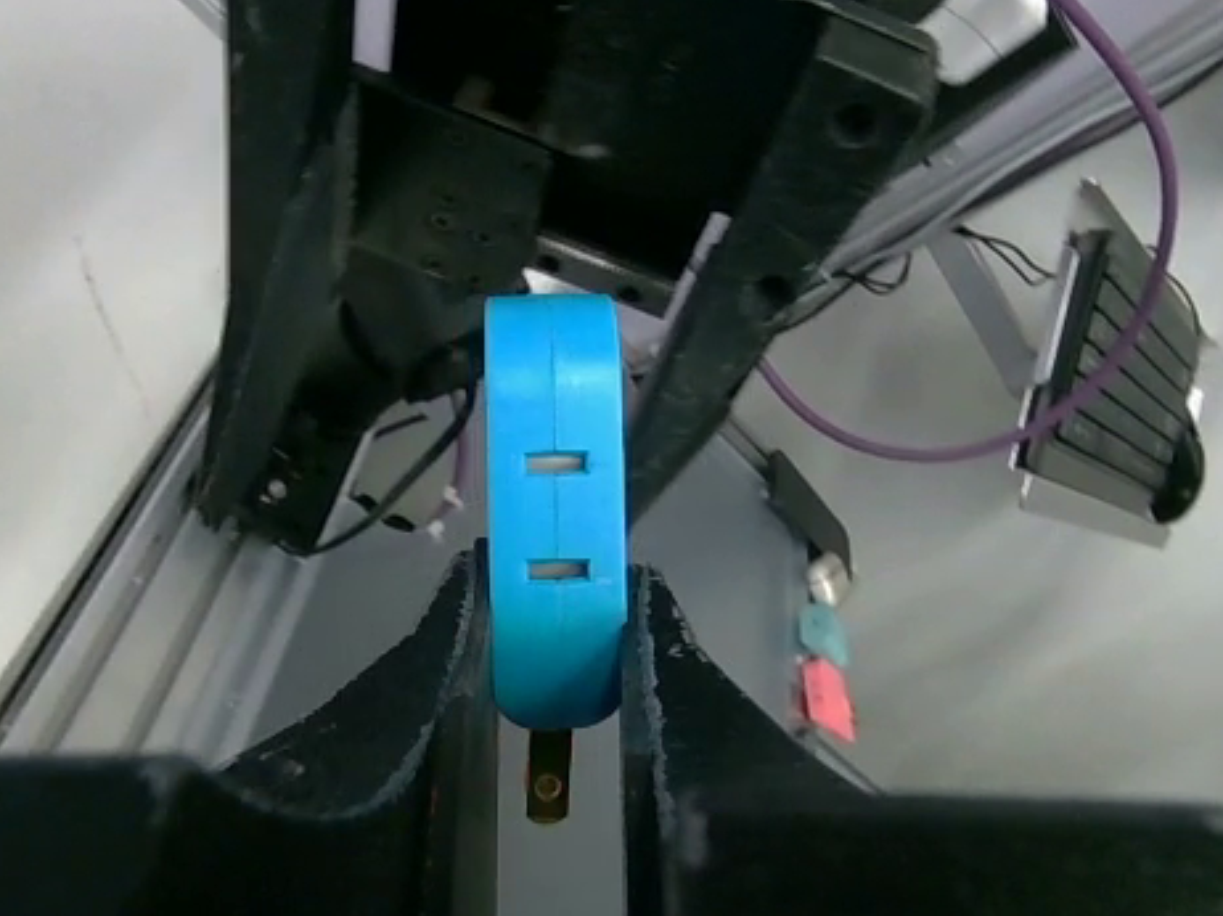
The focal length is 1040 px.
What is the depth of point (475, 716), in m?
0.09
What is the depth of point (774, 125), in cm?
17.5
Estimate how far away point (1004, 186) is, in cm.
71.6
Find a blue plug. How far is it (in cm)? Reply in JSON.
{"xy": [554, 520], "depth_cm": 12.2}
